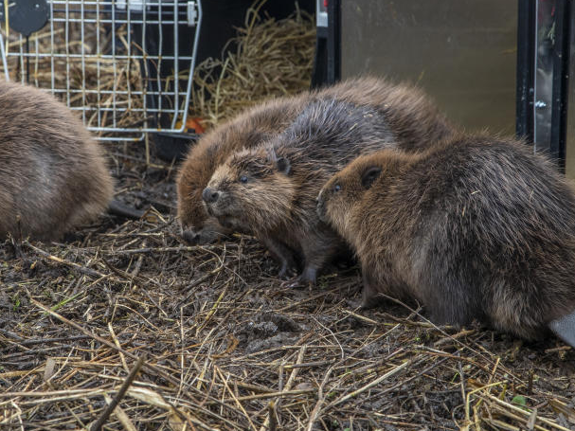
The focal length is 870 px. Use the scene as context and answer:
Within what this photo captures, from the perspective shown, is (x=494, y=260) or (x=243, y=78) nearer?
(x=494, y=260)

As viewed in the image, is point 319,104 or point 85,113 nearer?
point 319,104

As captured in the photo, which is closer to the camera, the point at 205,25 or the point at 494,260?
the point at 494,260

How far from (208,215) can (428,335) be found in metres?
1.15

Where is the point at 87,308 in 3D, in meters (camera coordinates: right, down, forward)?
(-0.71, 0.33, 3.05)

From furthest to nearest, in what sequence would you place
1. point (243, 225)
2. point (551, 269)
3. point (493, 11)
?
point (493, 11), point (243, 225), point (551, 269)

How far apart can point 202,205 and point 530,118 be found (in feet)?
4.45

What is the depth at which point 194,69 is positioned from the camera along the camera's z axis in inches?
197

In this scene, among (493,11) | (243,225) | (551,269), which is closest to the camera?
(551,269)

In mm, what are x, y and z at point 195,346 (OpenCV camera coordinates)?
(-294, 417, 2776)

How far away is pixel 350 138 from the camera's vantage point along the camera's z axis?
11.8ft

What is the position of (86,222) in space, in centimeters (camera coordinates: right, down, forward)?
(-94, 3, 404)

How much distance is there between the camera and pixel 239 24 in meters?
5.57

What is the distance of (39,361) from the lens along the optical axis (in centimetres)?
262

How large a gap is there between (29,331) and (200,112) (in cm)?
260

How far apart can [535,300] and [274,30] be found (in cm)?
333

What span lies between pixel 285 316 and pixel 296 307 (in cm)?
24

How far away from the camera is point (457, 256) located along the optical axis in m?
2.82

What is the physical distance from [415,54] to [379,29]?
10.4 inches

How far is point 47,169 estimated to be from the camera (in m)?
3.77

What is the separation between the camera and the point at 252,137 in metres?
3.67

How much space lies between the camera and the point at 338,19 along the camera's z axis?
4.15m

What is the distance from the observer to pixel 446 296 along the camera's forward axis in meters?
2.85
